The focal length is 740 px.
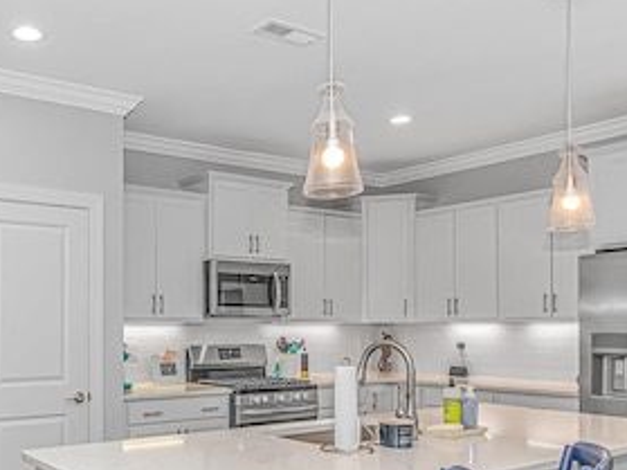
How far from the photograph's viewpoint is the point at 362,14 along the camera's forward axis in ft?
11.4

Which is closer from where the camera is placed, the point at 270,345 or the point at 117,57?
the point at 117,57

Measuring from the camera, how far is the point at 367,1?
10.9 feet

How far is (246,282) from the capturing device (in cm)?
550

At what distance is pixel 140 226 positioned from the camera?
16.2 ft

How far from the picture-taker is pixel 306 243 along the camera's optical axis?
6.09 m

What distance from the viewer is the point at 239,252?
5456mm

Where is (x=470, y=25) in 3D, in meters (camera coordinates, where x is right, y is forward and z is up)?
(0.67, 3.69, 0.92)

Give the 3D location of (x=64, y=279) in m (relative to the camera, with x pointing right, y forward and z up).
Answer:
(-1.38, 3.97, -0.24)

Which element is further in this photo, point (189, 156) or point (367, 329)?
point (367, 329)

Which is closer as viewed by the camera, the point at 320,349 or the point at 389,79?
the point at 389,79

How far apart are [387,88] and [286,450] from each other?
2.63 metres

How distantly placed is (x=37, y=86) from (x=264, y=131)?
1781mm

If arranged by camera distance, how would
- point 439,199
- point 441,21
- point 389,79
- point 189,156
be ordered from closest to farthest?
1. point 441,21
2. point 389,79
3. point 189,156
4. point 439,199

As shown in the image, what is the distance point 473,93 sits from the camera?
15.5 feet

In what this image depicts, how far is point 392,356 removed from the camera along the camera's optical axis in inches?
272

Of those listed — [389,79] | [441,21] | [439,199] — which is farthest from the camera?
[439,199]

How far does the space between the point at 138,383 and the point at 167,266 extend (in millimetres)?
895

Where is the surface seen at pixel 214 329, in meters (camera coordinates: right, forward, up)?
(-0.77, 5.70, -0.73)

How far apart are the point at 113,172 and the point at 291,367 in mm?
2604

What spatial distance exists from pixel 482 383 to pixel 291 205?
6.62ft

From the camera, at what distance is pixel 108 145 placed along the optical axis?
426cm

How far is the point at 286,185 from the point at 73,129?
2045 millimetres
